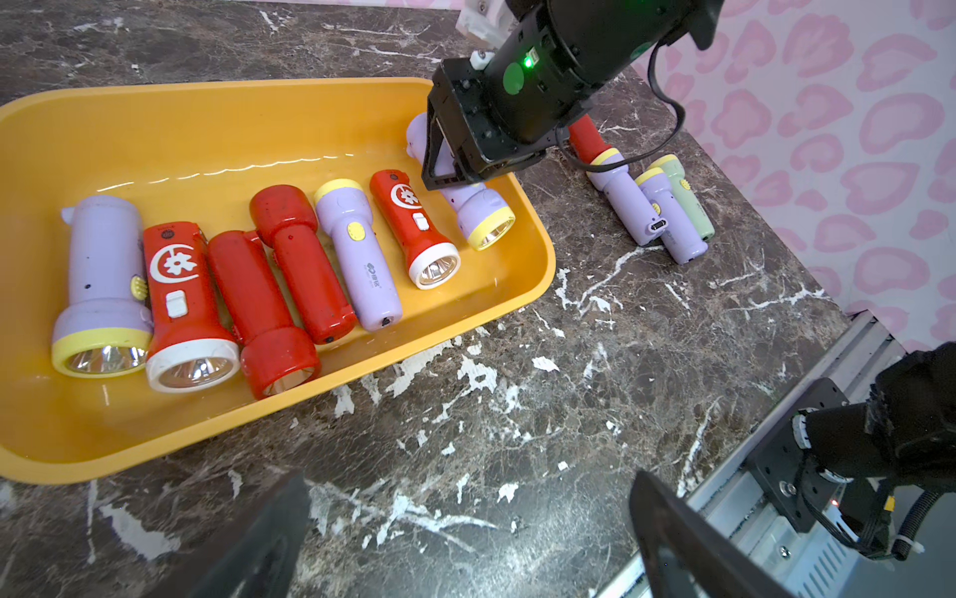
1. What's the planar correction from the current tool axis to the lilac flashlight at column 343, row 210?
left: 0.102 m; up: 0.023 m
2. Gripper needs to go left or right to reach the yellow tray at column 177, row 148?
left
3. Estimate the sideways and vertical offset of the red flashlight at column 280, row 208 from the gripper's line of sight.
left: 0.145 m; up: 0.028 m
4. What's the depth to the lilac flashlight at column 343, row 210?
0.277 m
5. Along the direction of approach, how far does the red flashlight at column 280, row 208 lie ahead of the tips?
0.199 m
